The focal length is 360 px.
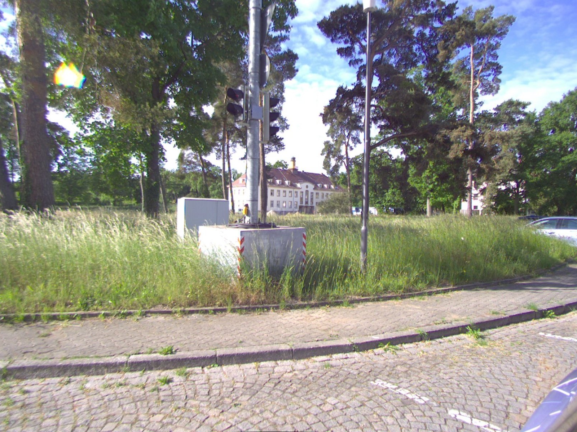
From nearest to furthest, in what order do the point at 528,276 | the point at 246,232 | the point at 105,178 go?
the point at 246,232, the point at 528,276, the point at 105,178

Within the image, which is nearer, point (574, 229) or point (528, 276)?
point (528, 276)

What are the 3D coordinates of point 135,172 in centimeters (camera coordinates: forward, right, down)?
(1942, -843, -228)

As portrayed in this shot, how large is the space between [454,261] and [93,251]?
22.7 ft

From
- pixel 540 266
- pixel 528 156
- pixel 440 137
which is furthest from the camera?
pixel 528 156

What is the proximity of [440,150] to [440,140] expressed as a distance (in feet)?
1.39

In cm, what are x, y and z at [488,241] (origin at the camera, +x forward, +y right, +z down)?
(883, 484, 60)

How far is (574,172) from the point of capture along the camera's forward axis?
73.6 m

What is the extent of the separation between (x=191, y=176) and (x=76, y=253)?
185ft

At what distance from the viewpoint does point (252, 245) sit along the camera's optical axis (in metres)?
5.55

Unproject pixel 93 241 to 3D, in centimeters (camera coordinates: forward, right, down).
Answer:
(652, -362, 45)

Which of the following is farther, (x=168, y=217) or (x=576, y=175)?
(x=576, y=175)

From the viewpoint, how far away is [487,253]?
830 cm

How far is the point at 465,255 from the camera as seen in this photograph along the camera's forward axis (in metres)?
8.38

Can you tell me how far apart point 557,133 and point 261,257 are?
88541mm

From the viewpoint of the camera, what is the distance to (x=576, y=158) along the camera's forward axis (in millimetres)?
69179

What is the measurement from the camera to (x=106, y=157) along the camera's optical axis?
55.1 ft

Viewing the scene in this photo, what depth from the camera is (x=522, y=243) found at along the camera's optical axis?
10.1m

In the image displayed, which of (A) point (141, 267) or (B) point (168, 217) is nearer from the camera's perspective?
(A) point (141, 267)

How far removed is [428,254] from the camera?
7671 millimetres

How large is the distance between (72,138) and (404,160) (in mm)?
17696

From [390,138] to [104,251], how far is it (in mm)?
16991

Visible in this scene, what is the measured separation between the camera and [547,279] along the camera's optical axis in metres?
8.12
